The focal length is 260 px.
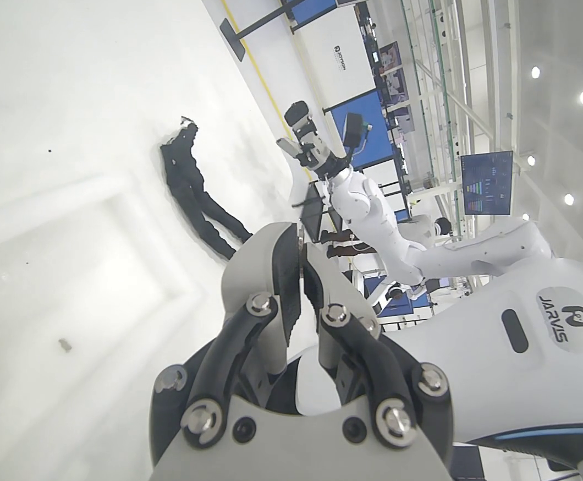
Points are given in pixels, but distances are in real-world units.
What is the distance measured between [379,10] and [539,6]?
2359mm

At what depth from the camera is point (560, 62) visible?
292.0cm

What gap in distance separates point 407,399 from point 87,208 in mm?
293

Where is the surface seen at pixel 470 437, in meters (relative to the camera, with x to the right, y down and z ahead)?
(0.272, 0.300, 0.365)

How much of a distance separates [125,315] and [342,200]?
47.4 centimetres

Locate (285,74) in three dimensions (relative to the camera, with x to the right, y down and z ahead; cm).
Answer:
(-8.0, -209.1, 326.4)

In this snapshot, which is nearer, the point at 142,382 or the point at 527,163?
the point at 142,382

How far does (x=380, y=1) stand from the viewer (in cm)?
418.3

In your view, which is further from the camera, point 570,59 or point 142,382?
point 570,59

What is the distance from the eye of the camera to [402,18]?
425.8 cm

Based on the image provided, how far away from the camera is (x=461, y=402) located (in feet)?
1.191

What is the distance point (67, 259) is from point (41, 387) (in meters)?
0.100

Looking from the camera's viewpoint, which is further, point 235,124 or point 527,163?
point 527,163

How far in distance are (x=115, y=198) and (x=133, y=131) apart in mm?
127

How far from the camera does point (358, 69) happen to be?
142.06 inches

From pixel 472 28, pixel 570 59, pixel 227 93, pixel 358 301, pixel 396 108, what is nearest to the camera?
pixel 358 301

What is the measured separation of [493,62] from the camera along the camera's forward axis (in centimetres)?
372.5

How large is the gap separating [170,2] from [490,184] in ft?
14.111

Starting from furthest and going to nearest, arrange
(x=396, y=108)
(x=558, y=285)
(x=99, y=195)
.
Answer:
(x=396, y=108)
(x=558, y=285)
(x=99, y=195)

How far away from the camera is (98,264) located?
24.2 cm

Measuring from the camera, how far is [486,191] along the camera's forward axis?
11.693ft

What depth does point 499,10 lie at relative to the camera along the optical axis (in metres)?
3.272

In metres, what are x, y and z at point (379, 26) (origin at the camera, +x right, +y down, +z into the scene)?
(1.525, -3.735, 4.400)
